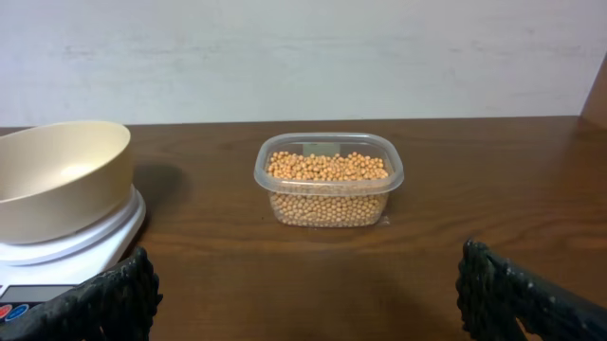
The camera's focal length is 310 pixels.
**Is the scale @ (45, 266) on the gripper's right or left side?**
left

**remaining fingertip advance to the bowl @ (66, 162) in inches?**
10.7

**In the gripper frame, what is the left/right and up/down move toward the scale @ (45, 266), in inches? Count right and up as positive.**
(-9.4, -5.1)

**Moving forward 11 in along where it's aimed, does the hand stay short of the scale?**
No

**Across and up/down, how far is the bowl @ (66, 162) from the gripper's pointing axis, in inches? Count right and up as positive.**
(-11.4, -3.0)

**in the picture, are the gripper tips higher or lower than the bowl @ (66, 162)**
Lower

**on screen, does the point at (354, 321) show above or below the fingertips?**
Below

